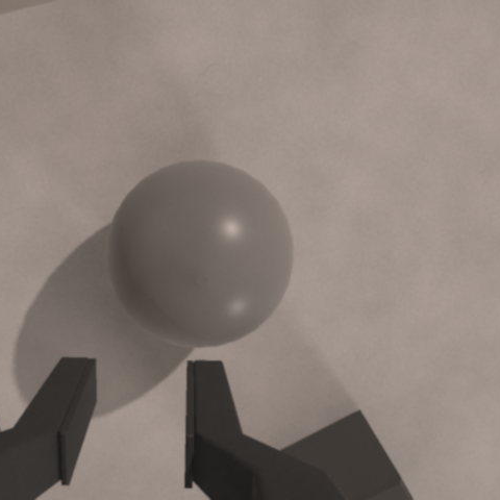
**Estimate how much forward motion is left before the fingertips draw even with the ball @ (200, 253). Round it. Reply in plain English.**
The ball @ (200, 253) is 2 cm ahead.

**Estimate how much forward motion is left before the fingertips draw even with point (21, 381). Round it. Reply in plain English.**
Point (21, 381) is 8 cm ahead.

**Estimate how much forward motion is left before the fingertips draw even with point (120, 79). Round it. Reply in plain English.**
Point (120, 79) is 8 cm ahead.

